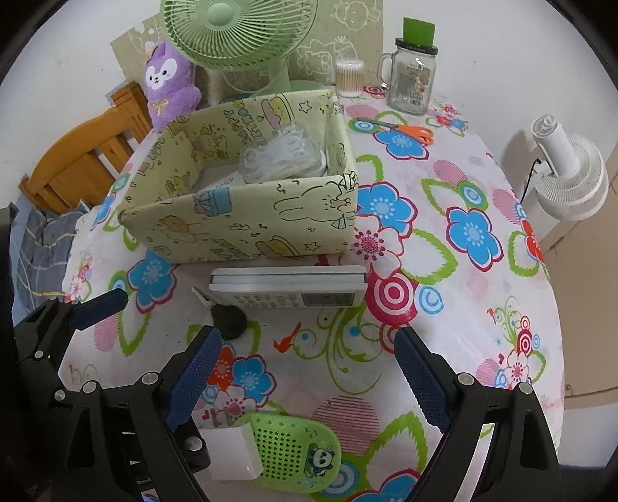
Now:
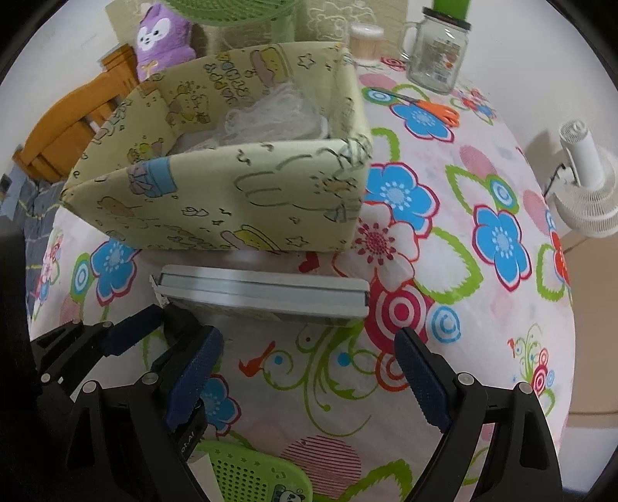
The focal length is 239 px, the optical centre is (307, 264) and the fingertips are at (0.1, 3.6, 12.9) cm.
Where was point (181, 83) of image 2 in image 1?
[204, 126]
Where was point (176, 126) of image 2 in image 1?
[199, 161]
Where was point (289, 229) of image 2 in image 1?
[307, 237]
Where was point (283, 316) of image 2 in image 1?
[307, 303]
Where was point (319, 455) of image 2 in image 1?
[343, 413]
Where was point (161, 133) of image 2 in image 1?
[188, 167]
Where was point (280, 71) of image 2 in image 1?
[285, 116]
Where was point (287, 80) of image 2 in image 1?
[291, 123]
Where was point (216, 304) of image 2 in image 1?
[257, 298]
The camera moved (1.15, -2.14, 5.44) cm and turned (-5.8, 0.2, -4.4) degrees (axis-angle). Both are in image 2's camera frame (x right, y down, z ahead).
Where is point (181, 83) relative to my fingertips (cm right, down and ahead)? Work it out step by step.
Match in image 1: (204, 126)
Lens distortion: too large to triangulate
Depth by eye ~ 15.4 cm
Right of the camera ~ -12.0 cm
Down from the camera ~ -17.2 cm
Offset = (right, down, depth) - fingertips = (-12.0, -17.2, 15.4) - (0.1, 3.6, 12.9) = (-12.1, -20.8, 2.5) cm
Between the fingers? no
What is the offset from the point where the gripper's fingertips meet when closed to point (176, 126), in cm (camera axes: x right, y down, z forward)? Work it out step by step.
Match in image 1: (199, 161)
Lens distortion: too large to triangulate
Depth by eye ~ 20.1 cm
Right of the camera ~ -14.5 cm
Down from the camera ~ -15.3 cm
Offset = (right, down, depth) - fingertips = (-14.5, -15.3, 20.1) - (0.1, 3.6, 12.9) = (-14.6, -18.9, 7.2) cm
Between the fingers? no
